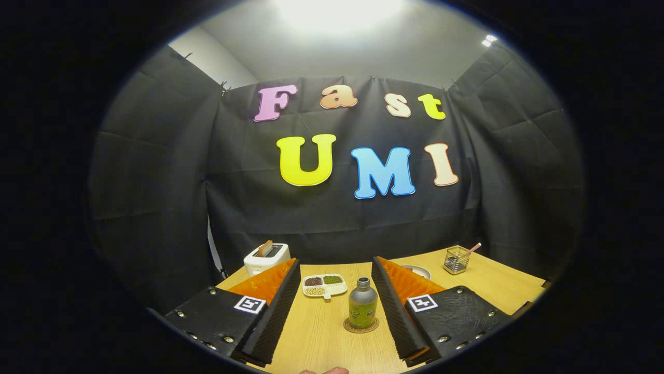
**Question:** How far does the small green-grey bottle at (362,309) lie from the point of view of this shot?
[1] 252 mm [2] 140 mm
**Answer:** [1]

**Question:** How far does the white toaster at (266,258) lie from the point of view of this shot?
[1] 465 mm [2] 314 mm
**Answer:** [1]

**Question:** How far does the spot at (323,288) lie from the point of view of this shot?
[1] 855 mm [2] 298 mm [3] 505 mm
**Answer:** [3]

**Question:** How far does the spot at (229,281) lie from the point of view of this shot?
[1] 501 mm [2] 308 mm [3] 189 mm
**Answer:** [1]

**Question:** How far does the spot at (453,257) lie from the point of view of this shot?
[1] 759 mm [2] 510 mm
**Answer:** [2]

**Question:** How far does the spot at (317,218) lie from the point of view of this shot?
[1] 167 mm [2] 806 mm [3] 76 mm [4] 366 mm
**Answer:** [2]

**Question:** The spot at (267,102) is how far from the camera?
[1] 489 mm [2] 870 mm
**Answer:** [2]

